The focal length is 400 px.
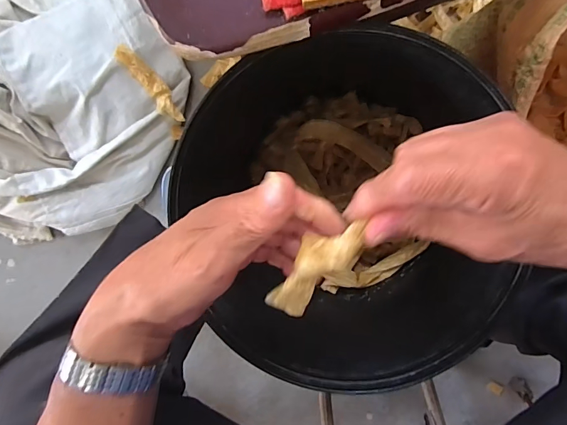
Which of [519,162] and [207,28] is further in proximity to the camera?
[207,28]

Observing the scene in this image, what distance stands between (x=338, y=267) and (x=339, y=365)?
9.33 inches

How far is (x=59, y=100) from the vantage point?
0.69m

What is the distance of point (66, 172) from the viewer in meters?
0.72

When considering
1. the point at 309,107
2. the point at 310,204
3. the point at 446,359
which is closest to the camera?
the point at 310,204

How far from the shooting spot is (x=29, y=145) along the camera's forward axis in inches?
28.15

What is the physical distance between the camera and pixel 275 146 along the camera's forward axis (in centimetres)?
58.9

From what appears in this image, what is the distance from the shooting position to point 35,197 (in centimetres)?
73.6

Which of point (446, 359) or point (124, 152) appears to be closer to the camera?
point (446, 359)

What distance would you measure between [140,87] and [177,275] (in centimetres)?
57.6

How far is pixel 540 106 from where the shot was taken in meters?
0.59

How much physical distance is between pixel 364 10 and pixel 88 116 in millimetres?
571

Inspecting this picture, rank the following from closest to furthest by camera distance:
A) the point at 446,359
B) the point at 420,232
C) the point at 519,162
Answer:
1. the point at 519,162
2. the point at 420,232
3. the point at 446,359

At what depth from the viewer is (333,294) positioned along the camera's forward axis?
0.57 m

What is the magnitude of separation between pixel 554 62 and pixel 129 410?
2.447 feet

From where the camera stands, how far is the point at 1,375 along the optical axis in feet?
1.04

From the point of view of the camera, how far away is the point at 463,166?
0.574ft

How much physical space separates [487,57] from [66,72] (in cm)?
63.1

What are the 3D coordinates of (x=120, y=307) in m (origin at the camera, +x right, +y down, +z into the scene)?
(-0.090, 0.053, 0.226)

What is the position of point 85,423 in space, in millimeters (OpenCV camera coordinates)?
(-115, 123, 239)

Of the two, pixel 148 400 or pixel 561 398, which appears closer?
pixel 148 400

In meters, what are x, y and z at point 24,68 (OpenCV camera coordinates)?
(-0.415, -0.232, 0.667)

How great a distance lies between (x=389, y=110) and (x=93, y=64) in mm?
491
